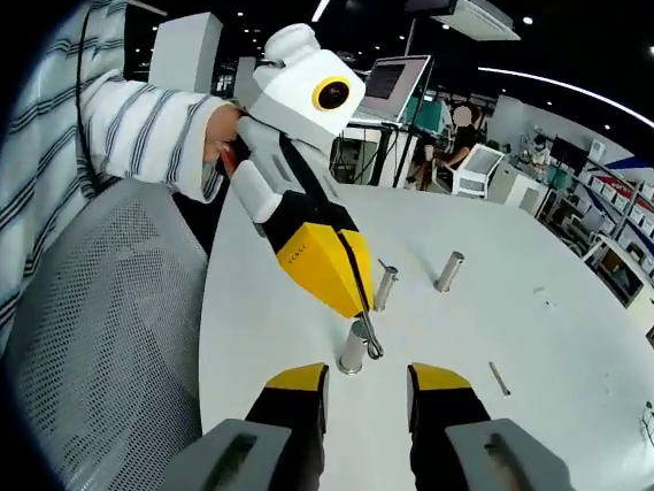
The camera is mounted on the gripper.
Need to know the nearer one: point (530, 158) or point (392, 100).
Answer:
Point (392, 100) sits closer.
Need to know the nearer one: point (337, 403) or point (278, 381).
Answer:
Point (278, 381) sits closer.
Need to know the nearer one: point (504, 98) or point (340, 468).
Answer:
Point (340, 468) sits closer.
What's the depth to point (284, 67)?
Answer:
Around 12.2 centimetres.
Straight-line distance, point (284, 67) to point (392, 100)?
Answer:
~64.7 centimetres
